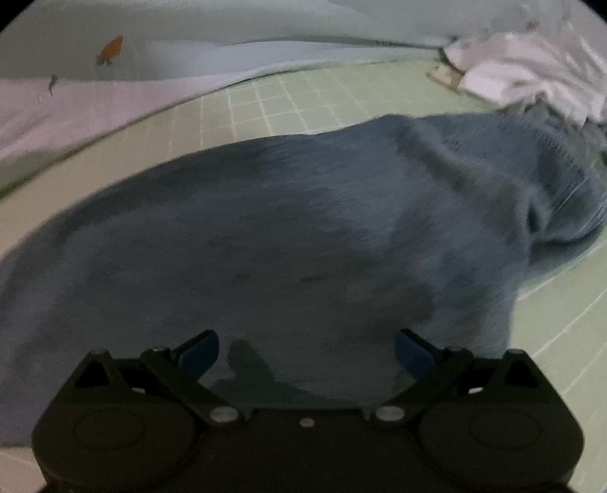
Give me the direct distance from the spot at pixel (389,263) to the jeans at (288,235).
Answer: Between the spot at pixel (389,263) and the jeans at (288,235), the distance is 7.4 cm.
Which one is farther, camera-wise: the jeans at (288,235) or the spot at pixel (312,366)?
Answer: Between the jeans at (288,235) and the spot at pixel (312,366), the one lying at greater depth is the jeans at (288,235).
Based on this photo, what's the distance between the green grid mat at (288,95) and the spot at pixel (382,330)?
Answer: As the crow flies, the green grid mat at (288,95) to the spot at pixel (382,330) is 31.5 cm.
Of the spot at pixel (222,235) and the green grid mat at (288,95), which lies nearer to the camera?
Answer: Looking at the spot at pixel (222,235) and the green grid mat at (288,95), the camera sits closer to the spot at pixel (222,235).
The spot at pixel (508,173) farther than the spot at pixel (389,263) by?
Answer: Seen from the camera, the spot at pixel (508,173) lies further off than the spot at pixel (389,263) by about 3.0 cm.
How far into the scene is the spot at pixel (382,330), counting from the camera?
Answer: The z-distance from the camera to the spot at pixel (382,330) is 16.3 cm.
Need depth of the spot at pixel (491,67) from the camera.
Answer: Looking through the camera, the spot at pixel (491,67) is about 28.6 cm away.
